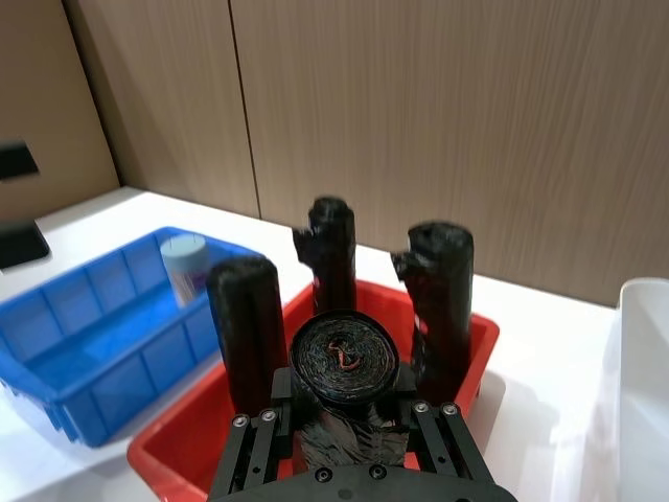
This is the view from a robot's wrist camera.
**Distance of the black roll at pixel (344, 402) from the lens?
(A) 0.087 m
(B) 0.128 m**
(B)

**Camera distance of the point at (315, 153)?
(A) 0.597 m
(B) 1.292 m**
(A)

**How far is the point at (178, 219) from the black roll at pixel (344, 402)?
(A) 2.407 m
(B) 4.518 m
(C) 0.683 m
(D) 1.282 m**
(C)

**Which has more distance from the camera: the point at (70, 433) or the point at (184, 73)?
(A) the point at (70, 433)
(B) the point at (184, 73)**
(B)

